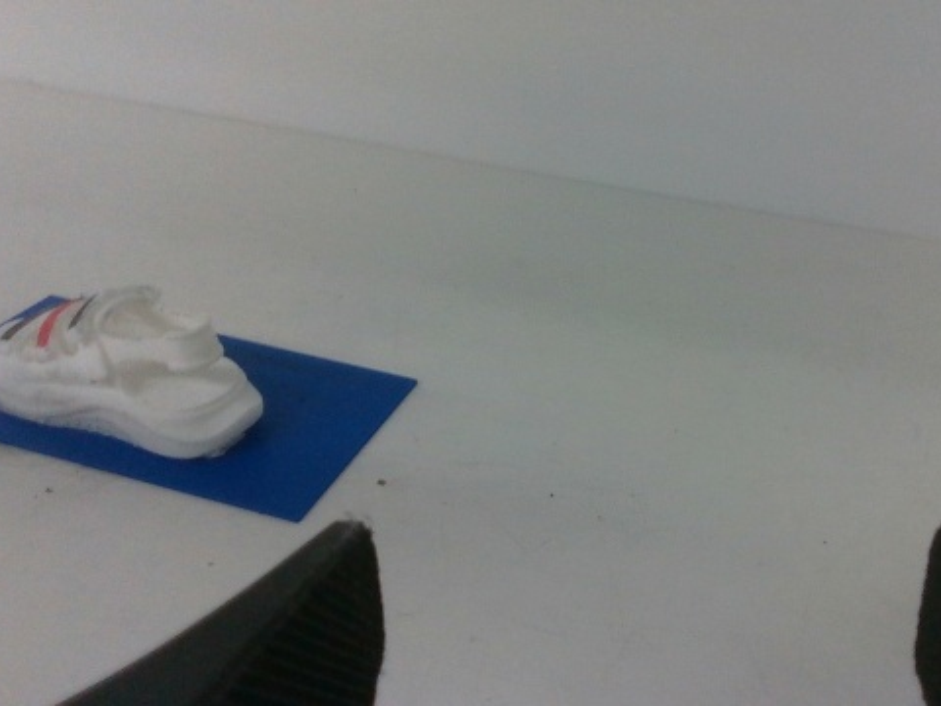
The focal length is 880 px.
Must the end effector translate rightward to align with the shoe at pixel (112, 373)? No
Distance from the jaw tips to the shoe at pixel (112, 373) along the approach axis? 21.3 cm
